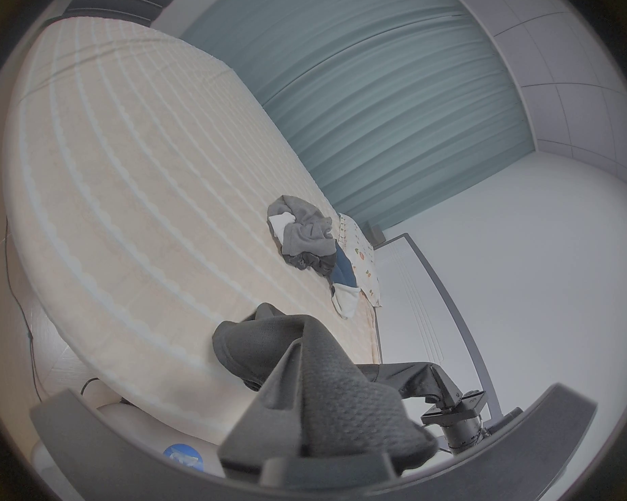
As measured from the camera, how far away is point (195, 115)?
387 millimetres

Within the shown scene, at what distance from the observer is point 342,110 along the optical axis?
127.7cm

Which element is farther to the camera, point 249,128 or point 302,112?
point 302,112

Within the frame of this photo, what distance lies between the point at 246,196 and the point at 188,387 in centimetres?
45.0

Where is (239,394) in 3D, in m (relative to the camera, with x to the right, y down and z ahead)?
(-0.115, 0.226, 0.215)

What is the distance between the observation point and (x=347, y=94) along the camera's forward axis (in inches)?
46.84

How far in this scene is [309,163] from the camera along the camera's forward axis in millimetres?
1563

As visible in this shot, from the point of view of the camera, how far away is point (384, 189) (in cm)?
159.3

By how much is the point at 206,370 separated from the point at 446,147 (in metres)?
2.105

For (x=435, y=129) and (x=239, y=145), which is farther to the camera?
(x=435, y=129)

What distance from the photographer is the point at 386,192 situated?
160.5 centimetres

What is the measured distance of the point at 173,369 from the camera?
161 mm

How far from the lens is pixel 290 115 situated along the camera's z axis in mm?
1350

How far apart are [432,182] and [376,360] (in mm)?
1656

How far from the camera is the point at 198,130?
0.379 m

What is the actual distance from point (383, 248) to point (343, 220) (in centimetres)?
44.7

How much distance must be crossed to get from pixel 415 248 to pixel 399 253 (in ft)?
0.417

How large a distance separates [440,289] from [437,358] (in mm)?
398

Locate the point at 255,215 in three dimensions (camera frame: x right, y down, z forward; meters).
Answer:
(-0.161, -0.098, 0.467)

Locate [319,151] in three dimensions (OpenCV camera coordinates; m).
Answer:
(0.054, -0.913, 1.492)

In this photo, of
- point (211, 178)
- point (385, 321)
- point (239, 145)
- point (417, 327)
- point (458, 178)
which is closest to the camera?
point (211, 178)

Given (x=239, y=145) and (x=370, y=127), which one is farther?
(x=370, y=127)

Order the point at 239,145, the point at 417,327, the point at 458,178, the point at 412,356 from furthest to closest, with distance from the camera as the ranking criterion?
the point at 458,178 > the point at 417,327 > the point at 412,356 > the point at 239,145
